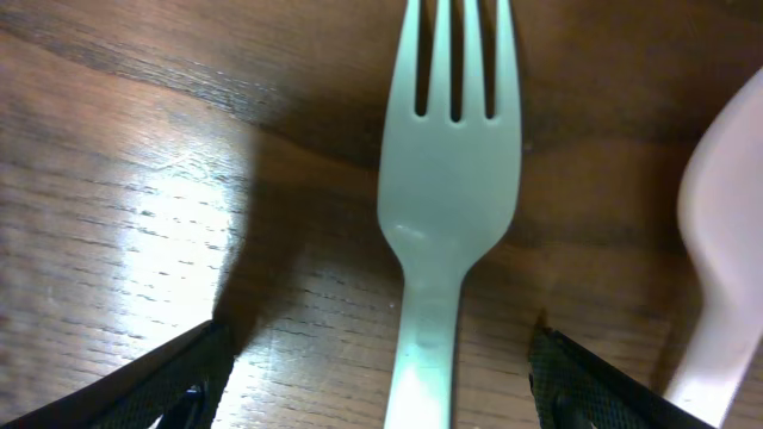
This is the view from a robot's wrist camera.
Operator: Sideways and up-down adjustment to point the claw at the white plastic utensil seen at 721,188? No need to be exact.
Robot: Correction is 0.07m to the right and 0.04m up.
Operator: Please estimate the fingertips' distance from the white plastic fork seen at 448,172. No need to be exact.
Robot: About 0.05m.
